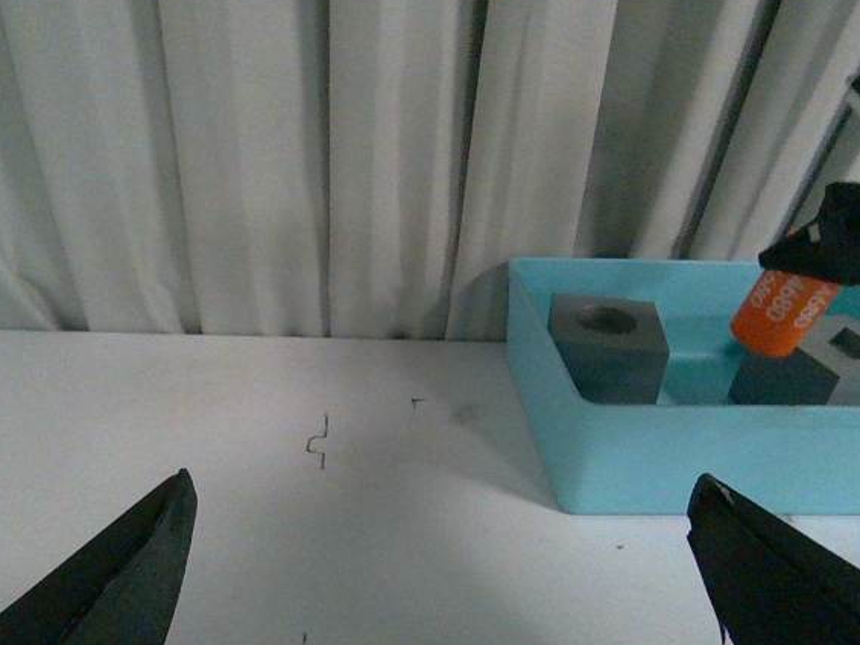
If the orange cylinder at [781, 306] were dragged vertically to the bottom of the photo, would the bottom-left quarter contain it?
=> no
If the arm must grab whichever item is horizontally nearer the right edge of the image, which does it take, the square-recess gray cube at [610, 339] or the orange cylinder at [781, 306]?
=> the orange cylinder
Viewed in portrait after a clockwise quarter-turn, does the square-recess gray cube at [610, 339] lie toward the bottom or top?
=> bottom
